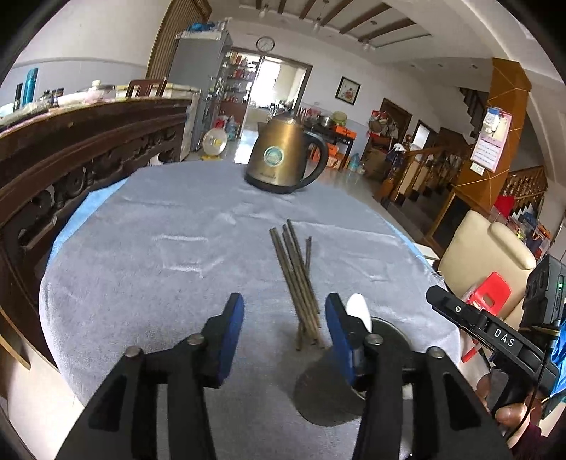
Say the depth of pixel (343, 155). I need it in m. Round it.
roughly 4.0 m
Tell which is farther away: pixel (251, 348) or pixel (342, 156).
pixel (342, 156)
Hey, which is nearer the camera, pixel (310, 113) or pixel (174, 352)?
pixel (174, 352)
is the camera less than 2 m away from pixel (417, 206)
no
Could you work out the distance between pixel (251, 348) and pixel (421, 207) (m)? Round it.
roughly 3.2 m
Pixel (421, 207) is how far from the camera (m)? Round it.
roughly 2.6 m
